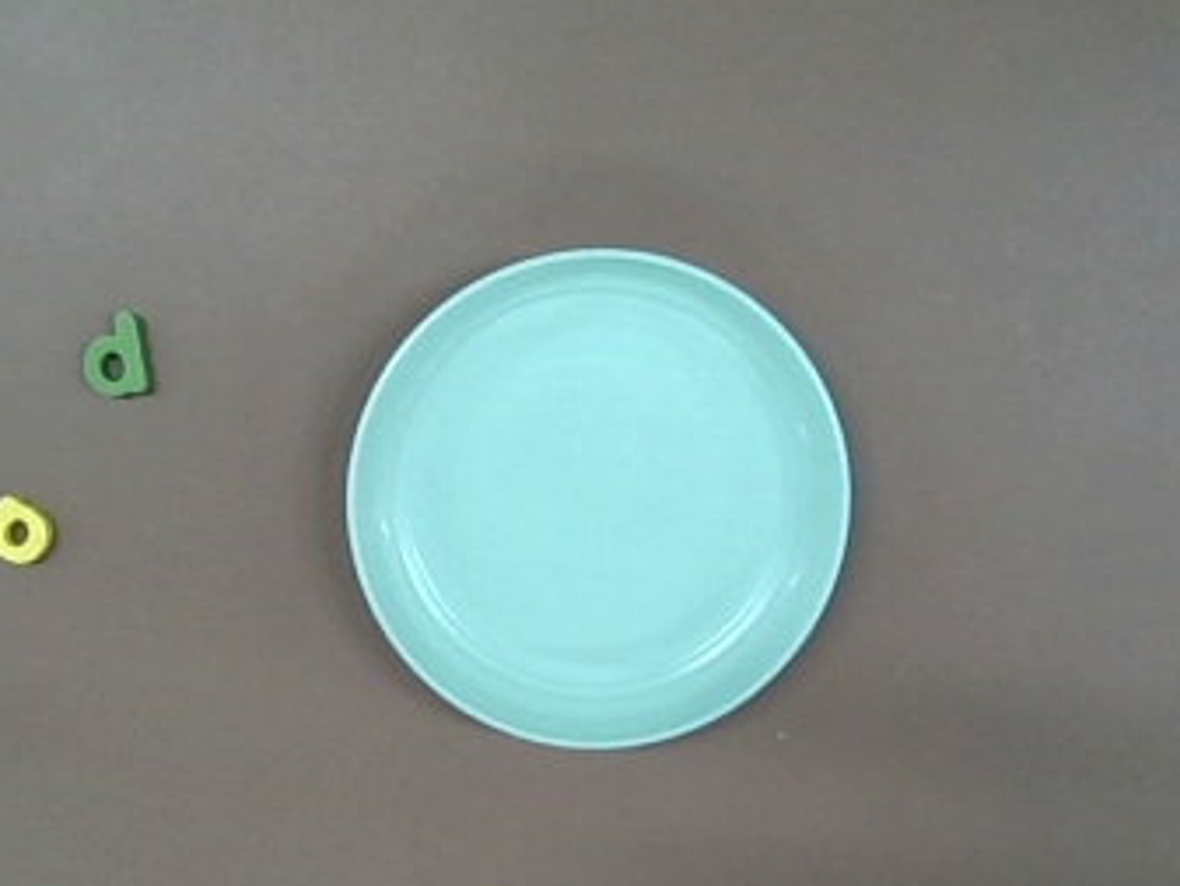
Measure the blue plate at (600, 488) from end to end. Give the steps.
True size ≈ 19.8 cm
Edges: (348, 499), (849, 499)
Apparent size = 849 − 348 = 501 px
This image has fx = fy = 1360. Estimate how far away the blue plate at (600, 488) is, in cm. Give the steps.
Distance = focal length × true size / apparent size = 1360 × 19.8 / 501 = 53.7 cm
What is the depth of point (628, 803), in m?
0.589
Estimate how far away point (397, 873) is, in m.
0.597
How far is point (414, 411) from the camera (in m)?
0.542
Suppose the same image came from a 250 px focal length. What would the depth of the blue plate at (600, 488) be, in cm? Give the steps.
Distance = focal length × true size / apparent size = 250 × 19.8 / 501 = 9.9 cm
